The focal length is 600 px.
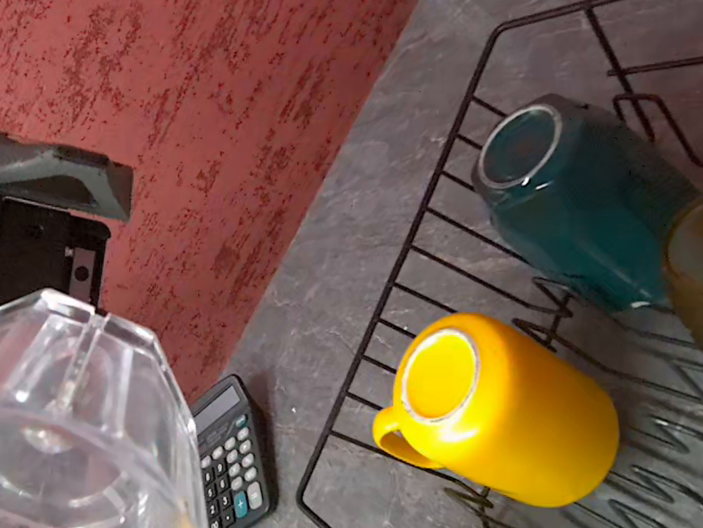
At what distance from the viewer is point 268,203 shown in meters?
0.788

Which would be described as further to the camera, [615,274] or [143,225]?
[143,225]

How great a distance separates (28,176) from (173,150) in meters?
0.548

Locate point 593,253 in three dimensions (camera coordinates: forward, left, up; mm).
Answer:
(359, -122, 4)

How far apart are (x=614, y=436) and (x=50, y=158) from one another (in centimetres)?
32.7

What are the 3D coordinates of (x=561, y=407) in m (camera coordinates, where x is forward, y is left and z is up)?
(0.339, -0.103, -0.070)

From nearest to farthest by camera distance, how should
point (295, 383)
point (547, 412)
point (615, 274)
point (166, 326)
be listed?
1. point (547, 412)
2. point (615, 274)
3. point (295, 383)
4. point (166, 326)

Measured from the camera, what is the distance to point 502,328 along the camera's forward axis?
339 mm

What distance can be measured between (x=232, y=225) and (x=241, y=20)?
0.744 ft

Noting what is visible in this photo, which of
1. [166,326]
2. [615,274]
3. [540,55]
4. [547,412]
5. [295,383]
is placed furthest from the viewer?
[166,326]

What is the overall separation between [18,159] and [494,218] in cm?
26.4

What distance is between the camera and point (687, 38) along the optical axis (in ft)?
1.607

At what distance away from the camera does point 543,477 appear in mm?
344

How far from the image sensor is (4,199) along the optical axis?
204 mm

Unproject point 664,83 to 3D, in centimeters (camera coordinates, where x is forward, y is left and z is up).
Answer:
(48.6, -20.5, 11.4)

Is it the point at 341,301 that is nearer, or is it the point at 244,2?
the point at 341,301

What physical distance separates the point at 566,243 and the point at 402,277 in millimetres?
238

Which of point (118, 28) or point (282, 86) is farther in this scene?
point (282, 86)

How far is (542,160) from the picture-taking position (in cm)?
33.6

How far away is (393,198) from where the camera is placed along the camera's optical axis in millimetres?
641

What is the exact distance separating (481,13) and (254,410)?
44.0cm

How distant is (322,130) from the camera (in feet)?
2.649

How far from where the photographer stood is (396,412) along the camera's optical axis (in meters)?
0.358
